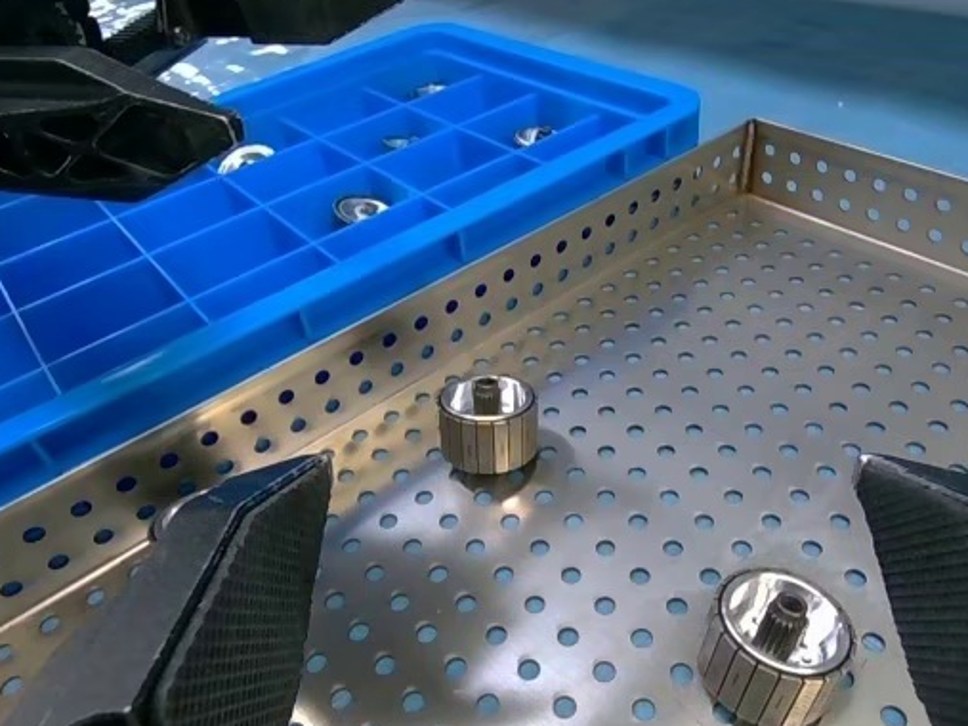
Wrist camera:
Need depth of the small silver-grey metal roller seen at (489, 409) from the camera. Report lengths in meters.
Seen from the camera, the small silver-grey metal roller seen at (489, 409) lies at a depth of 0.256 meters.
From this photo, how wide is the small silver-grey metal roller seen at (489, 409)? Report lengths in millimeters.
A gripper closing on the small silver-grey metal roller seen at (489, 409) needs an opening of about 33 millimeters.
